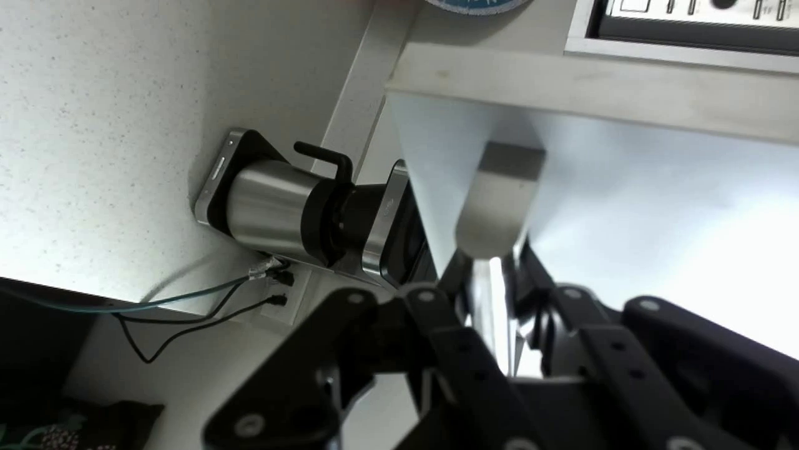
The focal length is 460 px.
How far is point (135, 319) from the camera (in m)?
0.764
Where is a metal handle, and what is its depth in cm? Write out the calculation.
Pixel: (326, 155)
Edges: (307, 143), (352, 176)
Size in pixels = sqrt((352 - 307)^2 + (176 - 143)^2) = 56 px
Actual size ≈ 9.4 cm
Depth = focal length * actual size / size in pixels = 460 * 9.4 / 56 = 77.2 cm
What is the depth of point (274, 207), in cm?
71.3
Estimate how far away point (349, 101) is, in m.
1.091
